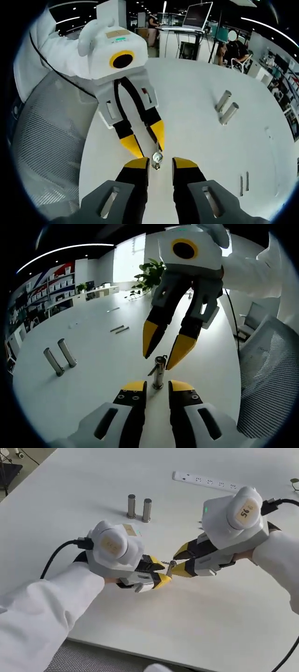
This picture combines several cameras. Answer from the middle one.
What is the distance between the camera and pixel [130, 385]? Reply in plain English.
About 92 mm from the camera.
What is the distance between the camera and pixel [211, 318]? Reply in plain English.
About 99 mm from the camera.
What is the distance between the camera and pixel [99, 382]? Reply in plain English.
About 145 mm from the camera.
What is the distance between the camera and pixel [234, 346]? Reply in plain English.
About 251 mm from the camera.
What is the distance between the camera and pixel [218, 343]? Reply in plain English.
About 261 mm from the camera.
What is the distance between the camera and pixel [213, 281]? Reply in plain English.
About 94 mm from the camera.
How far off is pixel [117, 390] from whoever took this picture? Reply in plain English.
About 137 mm from the camera.
